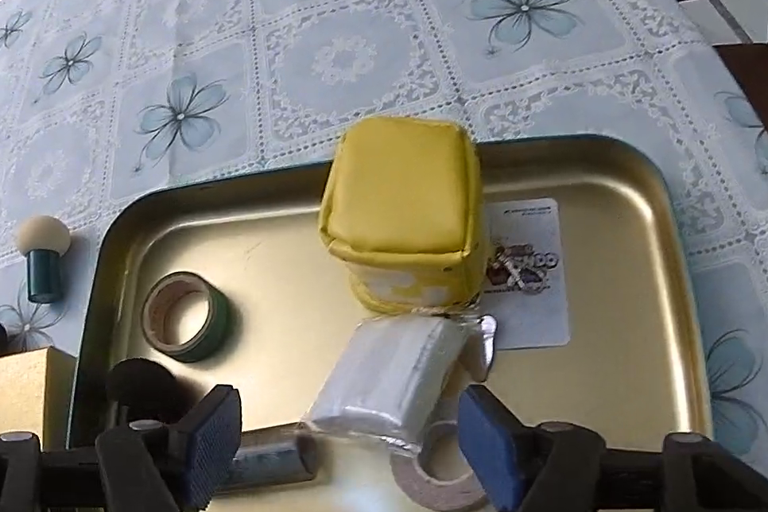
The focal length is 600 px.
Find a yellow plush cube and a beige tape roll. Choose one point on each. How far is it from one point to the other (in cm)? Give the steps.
Yellow plush cube: at (399, 210), depth ≈ 23.6 cm
Beige tape roll: at (438, 476), depth ≈ 24.0 cm
Difference in the image plane ≈ 11.3 cm
Depth difference = 24.0 - 23.6 = 0.4 cm
Straight-line distance = sqrt(difference in the image plane^2 + depth difference^2) = sqrt(11.3^2 + 0.4^2) = 11.3 cm
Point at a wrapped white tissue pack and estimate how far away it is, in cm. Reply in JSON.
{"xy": [392, 378], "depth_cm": 23.7}
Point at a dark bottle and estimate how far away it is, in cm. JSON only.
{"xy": [267, 461], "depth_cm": 25.7}
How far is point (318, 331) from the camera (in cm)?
30.3
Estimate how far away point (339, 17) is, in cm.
40.8
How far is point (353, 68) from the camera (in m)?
0.380
